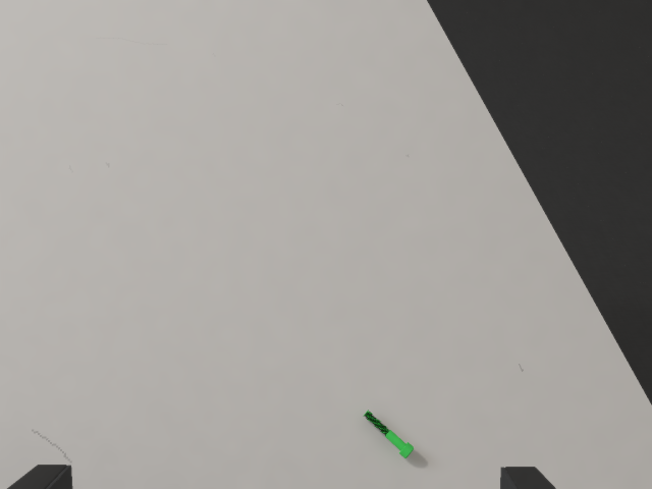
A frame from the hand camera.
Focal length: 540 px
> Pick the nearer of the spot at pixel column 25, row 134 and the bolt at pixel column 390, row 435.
bolt at pixel column 390, row 435
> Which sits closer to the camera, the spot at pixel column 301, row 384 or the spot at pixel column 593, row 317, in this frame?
spot at pixel column 301, row 384
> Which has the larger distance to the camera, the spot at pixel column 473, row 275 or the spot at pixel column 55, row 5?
spot at pixel column 55, row 5
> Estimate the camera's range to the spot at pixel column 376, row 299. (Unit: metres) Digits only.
0.214
